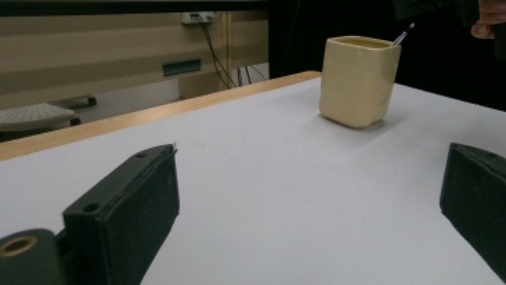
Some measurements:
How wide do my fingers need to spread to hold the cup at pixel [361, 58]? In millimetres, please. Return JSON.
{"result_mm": 92}
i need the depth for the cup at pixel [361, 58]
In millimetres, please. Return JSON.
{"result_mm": 364}
